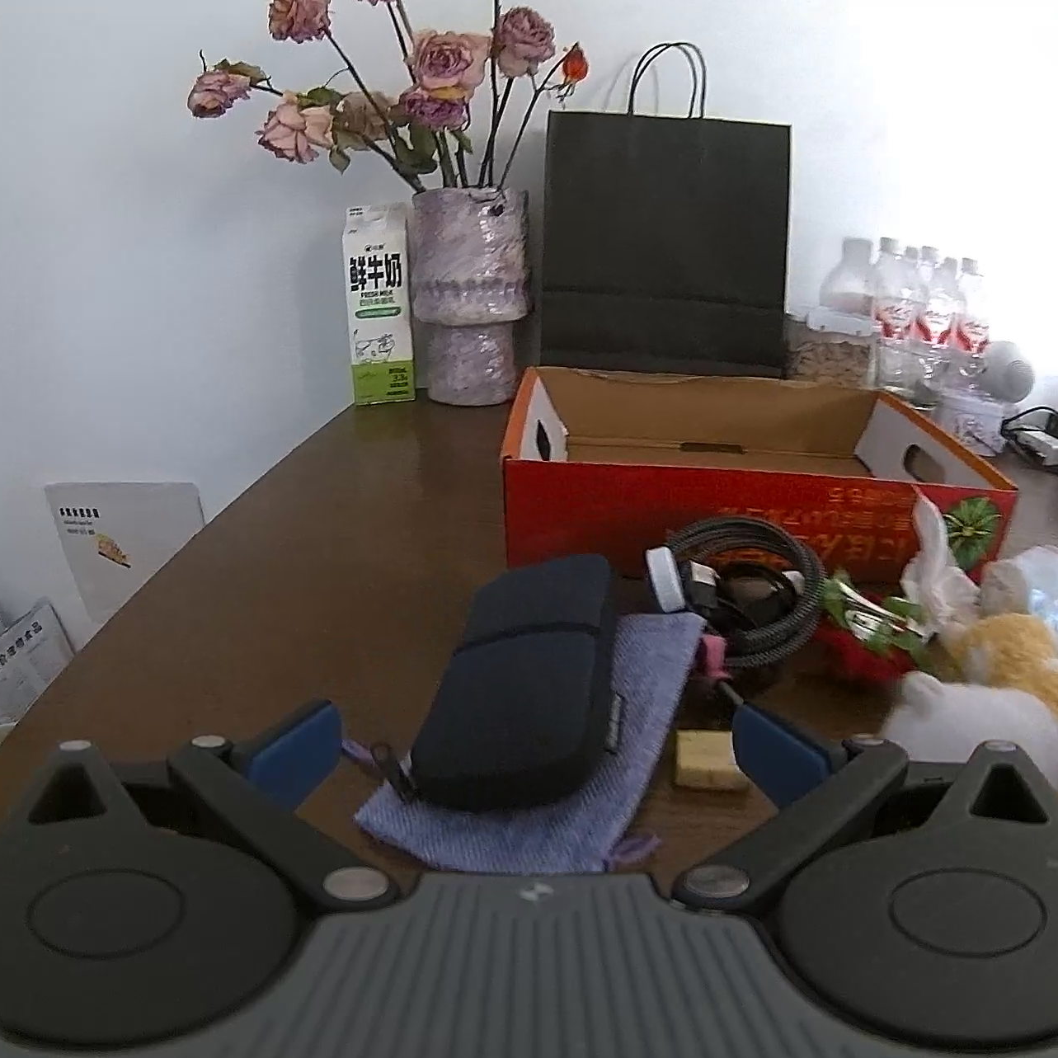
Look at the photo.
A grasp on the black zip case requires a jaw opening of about 66 millimetres.
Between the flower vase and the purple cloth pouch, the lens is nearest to the purple cloth pouch.
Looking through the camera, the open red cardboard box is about 314 millimetres away.
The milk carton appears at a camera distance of 637 millimetres.
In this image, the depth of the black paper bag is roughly 563 millimetres.
